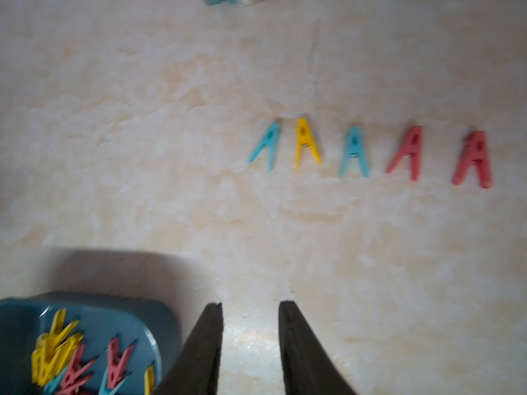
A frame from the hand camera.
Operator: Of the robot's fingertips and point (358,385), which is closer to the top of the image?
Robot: The robot's fingertips
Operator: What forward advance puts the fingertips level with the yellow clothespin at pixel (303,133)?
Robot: Around 8 inches
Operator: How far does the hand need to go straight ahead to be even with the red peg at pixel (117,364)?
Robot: Around 4 inches
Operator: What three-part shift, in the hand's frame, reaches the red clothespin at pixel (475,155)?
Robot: Right: 9 inches, then up: 1 inch, then forward: 6 inches
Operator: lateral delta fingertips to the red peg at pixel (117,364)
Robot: Left: 7 inches
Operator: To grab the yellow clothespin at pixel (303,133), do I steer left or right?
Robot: Right
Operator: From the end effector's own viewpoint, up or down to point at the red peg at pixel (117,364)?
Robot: Down
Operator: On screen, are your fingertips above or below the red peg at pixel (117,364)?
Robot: Above
